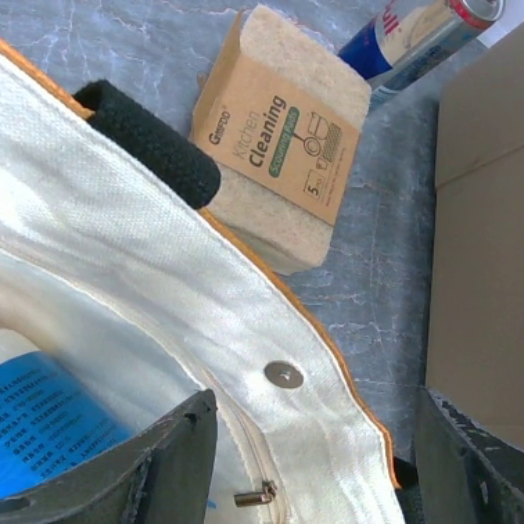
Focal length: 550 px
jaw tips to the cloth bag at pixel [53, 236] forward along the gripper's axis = 3 cm
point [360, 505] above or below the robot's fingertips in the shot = below
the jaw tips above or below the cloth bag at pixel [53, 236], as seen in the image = below
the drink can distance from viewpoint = 36 cm
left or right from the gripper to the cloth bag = left
